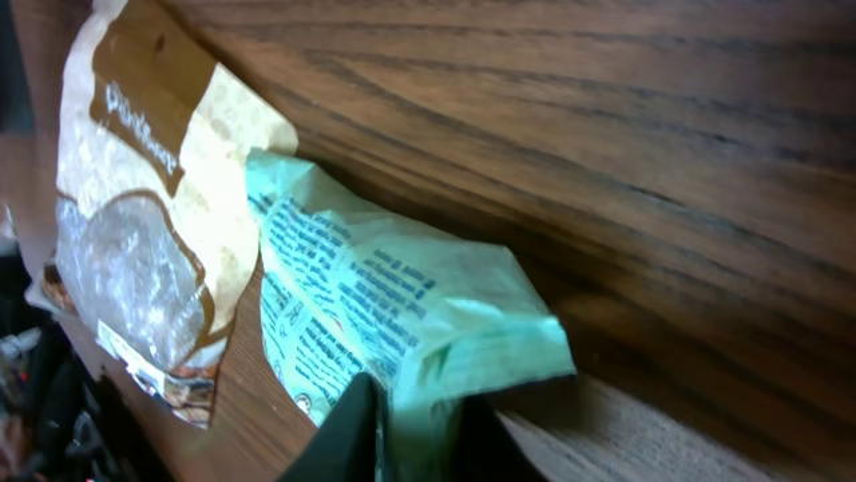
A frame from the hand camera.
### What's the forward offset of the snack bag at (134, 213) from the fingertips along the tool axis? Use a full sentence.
Only counting the approach direction, the snack bag at (134, 213) is forward of the fingertip plane by 11.5 cm.

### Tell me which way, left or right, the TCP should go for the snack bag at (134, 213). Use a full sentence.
The snack bag at (134, 213) is positioned to the gripper's left.

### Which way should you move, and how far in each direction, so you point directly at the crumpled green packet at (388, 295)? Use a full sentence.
To face the crumpled green packet at (388, 295) head-on, the hand should translate 0.7 cm left and 2.4 cm up.

